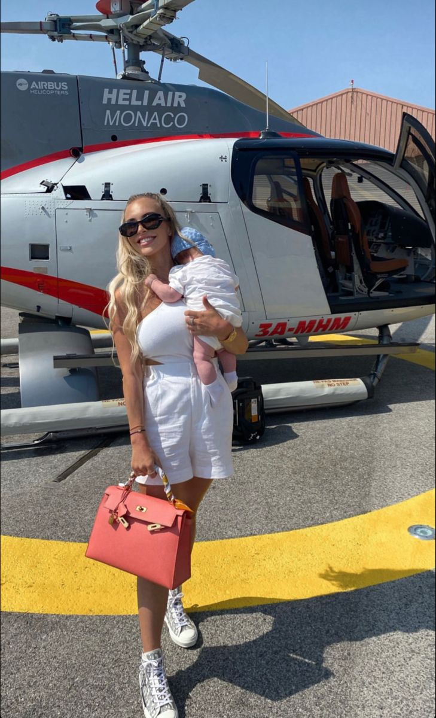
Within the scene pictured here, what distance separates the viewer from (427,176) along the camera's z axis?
2875mm

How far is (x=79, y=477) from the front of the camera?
3105 millimetres

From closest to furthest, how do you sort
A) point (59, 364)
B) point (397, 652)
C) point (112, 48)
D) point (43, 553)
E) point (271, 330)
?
point (112, 48) < point (397, 652) < point (43, 553) < point (59, 364) < point (271, 330)

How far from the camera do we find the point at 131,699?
178 centimetres

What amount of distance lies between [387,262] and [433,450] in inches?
54.9

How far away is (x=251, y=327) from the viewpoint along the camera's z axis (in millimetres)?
3955

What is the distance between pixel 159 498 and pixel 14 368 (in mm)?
4932

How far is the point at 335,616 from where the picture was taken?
2191mm

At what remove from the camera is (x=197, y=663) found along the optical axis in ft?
6.37

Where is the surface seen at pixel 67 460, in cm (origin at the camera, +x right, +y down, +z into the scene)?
(-99, 67, 354)

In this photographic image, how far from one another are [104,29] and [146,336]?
0.79 meters

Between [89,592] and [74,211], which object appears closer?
[89,592]

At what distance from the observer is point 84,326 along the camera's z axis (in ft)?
14.0

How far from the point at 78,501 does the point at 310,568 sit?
1269mm

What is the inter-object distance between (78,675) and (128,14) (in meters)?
2.06

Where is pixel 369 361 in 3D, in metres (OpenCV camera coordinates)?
(1.66, 0.03, 5.92)

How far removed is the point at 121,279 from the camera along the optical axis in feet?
4.84

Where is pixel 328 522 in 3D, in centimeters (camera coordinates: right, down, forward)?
(57, 85, 280)

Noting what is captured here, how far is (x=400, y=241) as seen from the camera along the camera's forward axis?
3.95 metres

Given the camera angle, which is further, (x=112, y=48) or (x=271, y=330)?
(x=271, y=330)

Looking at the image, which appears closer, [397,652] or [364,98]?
[364,98]

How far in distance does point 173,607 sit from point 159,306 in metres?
1.22

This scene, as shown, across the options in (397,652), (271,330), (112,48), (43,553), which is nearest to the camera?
(112,48)
